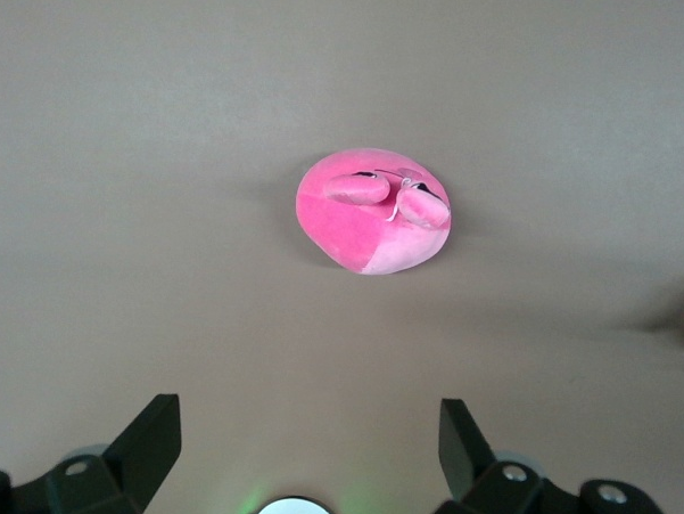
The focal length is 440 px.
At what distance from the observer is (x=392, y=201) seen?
0.447 meters

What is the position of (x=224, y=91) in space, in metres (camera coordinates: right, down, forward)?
(-0.157, -0.221, 0.588)

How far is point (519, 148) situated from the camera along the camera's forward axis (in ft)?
1.897

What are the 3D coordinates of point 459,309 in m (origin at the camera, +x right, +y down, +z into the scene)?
(0.164, 0.073, 0.619)

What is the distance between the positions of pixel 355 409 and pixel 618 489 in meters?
0.584

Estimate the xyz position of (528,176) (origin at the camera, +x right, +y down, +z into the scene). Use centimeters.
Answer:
(24.7, -10.7, 58.4)

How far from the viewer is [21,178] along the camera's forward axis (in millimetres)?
624

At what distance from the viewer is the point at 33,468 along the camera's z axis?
70.8 cm

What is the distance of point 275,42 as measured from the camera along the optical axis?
573 millimetres

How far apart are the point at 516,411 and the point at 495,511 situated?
0.614m

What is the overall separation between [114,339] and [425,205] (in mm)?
516

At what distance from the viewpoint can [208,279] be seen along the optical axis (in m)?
0.633

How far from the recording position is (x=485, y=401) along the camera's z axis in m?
0.640

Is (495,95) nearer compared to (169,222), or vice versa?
(495,95)

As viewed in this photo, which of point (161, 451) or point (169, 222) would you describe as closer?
point (161, 451)

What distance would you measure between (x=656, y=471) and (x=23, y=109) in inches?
41.07

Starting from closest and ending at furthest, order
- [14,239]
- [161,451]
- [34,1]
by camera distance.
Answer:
[161,451] → [34,1] → [14,239]

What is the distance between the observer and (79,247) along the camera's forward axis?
2.090 ft

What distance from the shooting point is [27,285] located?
652 millimetres

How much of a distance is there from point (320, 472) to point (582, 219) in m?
0.528

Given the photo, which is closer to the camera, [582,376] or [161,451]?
[161,451]

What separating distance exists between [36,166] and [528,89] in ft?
2.237

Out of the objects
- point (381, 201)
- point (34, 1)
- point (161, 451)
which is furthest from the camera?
point (34, 1)
